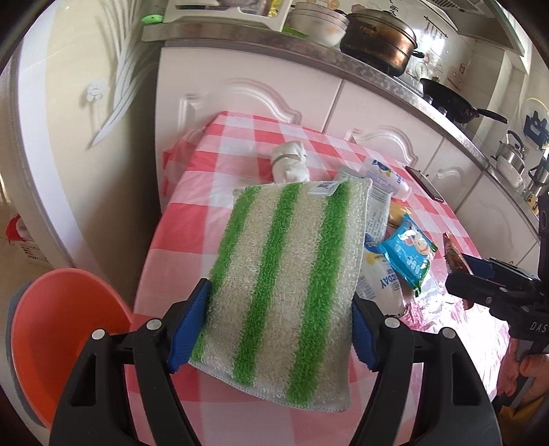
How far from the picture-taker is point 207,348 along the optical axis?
3.50 inches

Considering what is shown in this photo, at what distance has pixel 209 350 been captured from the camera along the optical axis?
0.088 meters

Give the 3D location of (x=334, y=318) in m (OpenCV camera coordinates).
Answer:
(0.026, 0.040, 0.084)

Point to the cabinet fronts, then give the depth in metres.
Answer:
[261, 103], 0.401 metres

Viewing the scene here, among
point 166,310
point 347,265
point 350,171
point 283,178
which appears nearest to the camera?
point 347,265

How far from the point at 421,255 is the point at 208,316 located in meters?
0.244

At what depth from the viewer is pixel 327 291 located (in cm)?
8.9

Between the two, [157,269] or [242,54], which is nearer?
[157,269]

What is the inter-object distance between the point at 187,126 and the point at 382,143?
1.650 ft

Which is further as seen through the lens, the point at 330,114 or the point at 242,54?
the point at 330,114

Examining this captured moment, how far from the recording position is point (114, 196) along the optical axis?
1.348 ft

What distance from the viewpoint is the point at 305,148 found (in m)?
0.358

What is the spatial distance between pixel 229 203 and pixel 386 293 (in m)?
0.167

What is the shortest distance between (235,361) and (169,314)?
0.038 metres

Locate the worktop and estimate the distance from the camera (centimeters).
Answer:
[257, 227], 11.5 centimeters

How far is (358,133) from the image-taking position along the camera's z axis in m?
0.474

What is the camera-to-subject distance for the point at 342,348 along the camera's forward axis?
0.261 ft

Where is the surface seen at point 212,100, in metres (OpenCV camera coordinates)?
(-0.135, -0.271, 0.381)

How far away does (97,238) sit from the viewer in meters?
0.349
